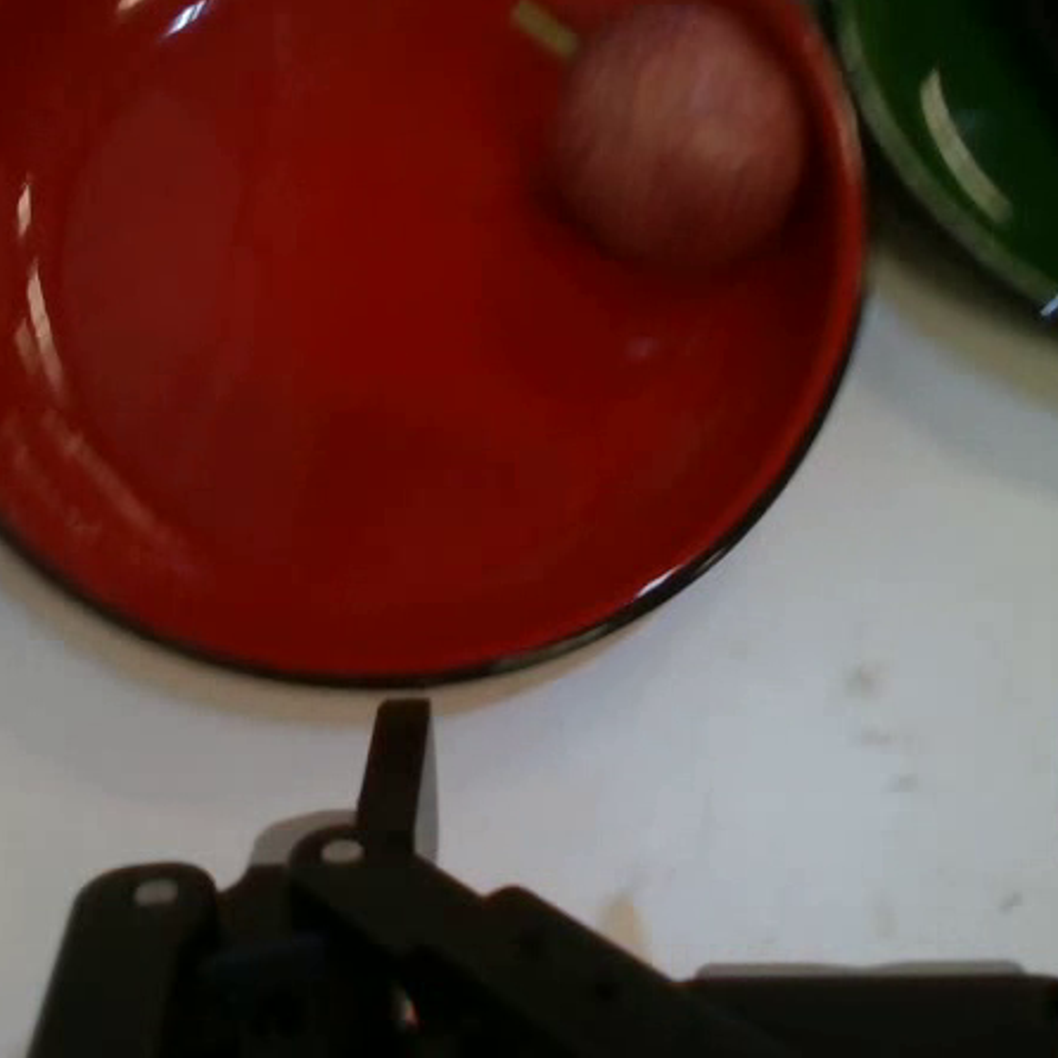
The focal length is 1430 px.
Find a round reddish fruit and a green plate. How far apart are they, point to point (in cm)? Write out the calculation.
Round reddish fruit: at (679, 134), depth ≈ 34.5 cm
Green plate: at (959, 107), depth ≈ 41.0 cm
Difference across the image ≈ 9.1 cm
Depth difference = 41.0 - 34.5 = 6.5 cm
Straight-line distance = sqrt(difference across the image^2 + depth difference^2) = sqrt(9.1^2 + 6.5^2) = 11.2 cm
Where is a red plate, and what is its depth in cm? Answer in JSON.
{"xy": [262, 345], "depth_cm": 38.3}
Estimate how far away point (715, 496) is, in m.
0.35
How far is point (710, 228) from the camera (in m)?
0.36
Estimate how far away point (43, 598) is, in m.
0.36
